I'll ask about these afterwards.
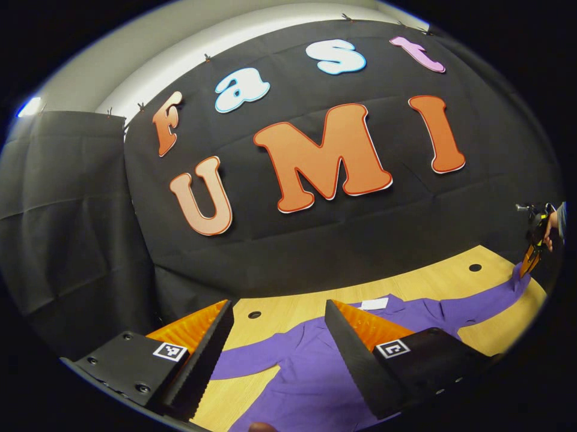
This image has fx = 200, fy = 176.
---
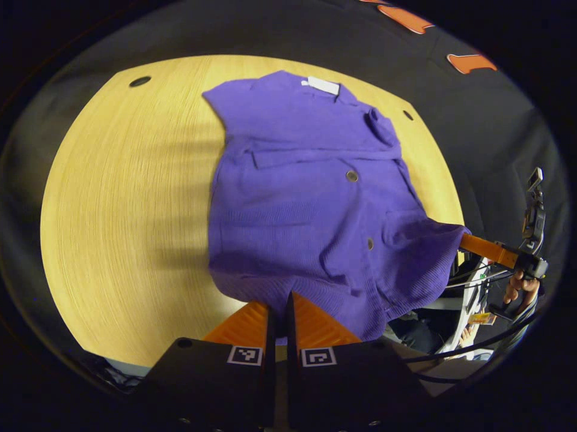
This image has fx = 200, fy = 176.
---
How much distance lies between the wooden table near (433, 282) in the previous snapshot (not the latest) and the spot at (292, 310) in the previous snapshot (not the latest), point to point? I get 22.1 in.
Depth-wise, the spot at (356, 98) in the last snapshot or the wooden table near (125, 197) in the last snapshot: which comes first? I'd say the wooden table near (125, 197) in the last snapshot.
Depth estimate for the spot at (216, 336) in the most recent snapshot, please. The spot at (216, 336) in the most recent snapshot sits about 3.1 in away.
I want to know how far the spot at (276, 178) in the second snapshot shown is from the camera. Close to 11.7 in.
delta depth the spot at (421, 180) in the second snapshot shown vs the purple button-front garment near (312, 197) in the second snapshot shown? Just about 5.1 in.
